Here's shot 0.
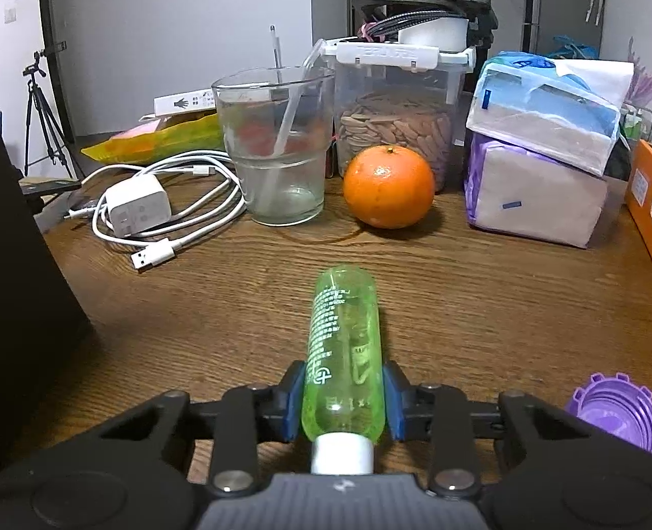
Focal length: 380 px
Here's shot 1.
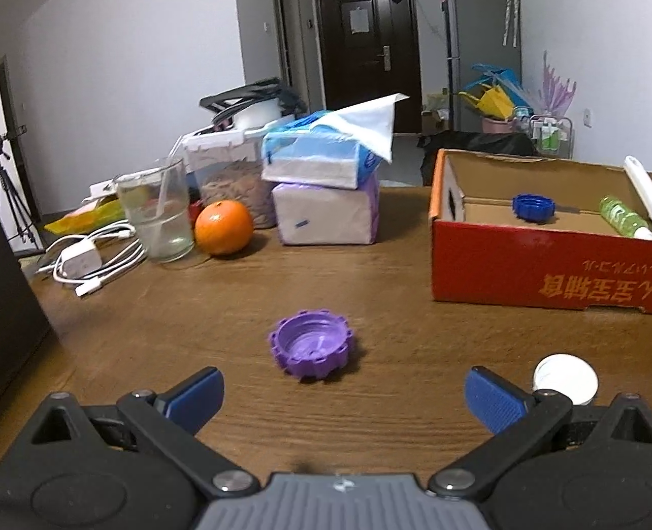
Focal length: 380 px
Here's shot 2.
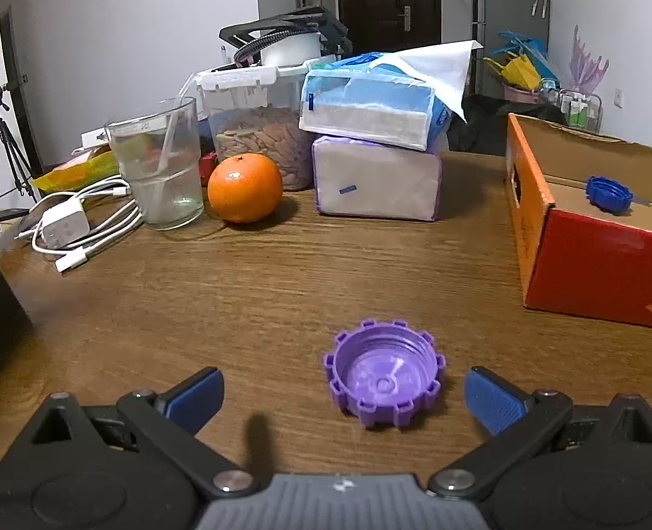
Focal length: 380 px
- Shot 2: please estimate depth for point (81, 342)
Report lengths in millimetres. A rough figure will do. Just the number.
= 215
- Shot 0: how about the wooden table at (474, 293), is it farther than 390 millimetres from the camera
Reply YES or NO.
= NO.
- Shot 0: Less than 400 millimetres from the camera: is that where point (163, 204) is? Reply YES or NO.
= YES.
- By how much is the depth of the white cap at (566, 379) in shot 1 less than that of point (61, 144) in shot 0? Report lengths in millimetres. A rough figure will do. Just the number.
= 1598
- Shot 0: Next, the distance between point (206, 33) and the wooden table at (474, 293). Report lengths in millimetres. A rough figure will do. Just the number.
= 2805
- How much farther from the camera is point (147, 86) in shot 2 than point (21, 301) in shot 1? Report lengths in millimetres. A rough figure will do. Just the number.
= 2168
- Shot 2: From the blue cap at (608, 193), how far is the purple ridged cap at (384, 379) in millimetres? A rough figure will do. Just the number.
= 309
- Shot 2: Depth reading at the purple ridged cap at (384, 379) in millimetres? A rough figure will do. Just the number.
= 167
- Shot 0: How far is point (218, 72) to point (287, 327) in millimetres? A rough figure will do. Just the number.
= 2748
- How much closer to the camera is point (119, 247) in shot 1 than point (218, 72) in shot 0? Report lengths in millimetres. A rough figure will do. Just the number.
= 1954
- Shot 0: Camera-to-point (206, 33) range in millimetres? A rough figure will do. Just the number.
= 2250
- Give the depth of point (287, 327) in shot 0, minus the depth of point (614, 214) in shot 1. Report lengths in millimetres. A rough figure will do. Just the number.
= -154
